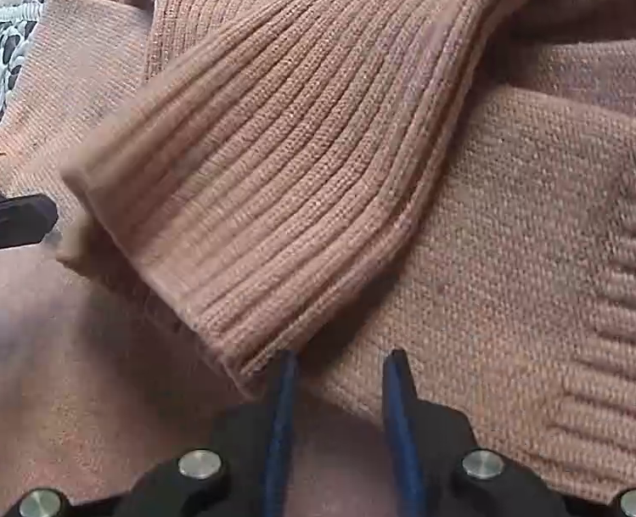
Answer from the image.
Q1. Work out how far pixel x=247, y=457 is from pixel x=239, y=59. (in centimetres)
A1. 14.1 centimetres

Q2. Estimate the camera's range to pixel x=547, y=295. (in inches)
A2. 4.9 inches

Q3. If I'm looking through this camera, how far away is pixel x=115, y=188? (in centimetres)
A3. 17.4 centimetres

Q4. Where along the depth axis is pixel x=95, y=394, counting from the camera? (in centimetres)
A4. 21.5 centimetres

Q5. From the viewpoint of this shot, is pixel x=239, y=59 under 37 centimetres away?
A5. yes

